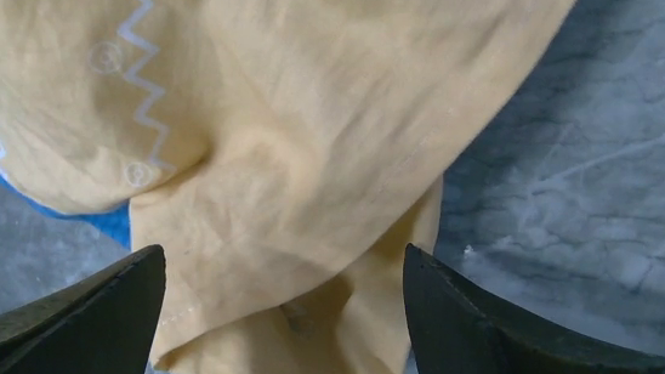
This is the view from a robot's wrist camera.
Distance from the end of the fingers to the loose yellow hem located at (301,326), please. [centimetres] No need to be exact. Just the number.
7

